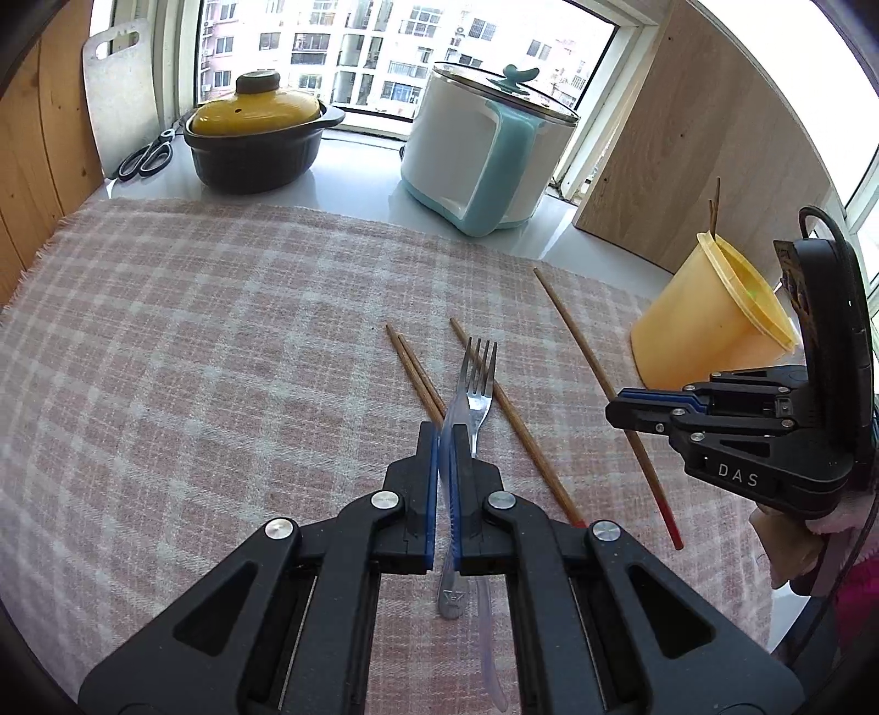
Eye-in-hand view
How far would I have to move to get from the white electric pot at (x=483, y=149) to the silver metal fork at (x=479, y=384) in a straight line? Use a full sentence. distance from the white electric pot at (x=483, y=149) to the silver metal fork at (x=479, y=384) is roughly 20.0cm
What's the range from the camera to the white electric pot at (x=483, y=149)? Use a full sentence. In camera coordinates, the white electric pot at (x=483, y=149) has a depth of 25.8cm.
